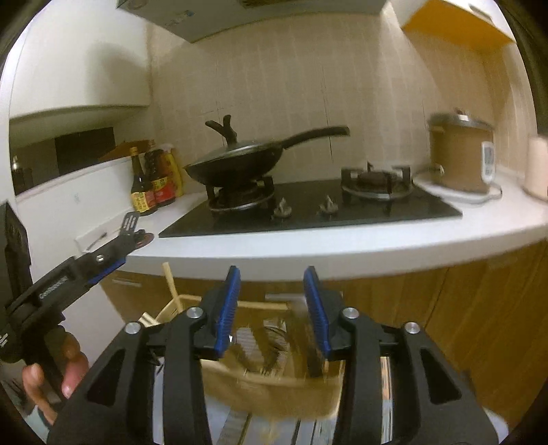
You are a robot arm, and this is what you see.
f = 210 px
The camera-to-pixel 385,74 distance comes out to 0.611m.
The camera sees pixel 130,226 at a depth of 0.429m.
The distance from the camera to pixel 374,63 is 0.602m.
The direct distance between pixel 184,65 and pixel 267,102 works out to 0.468m.
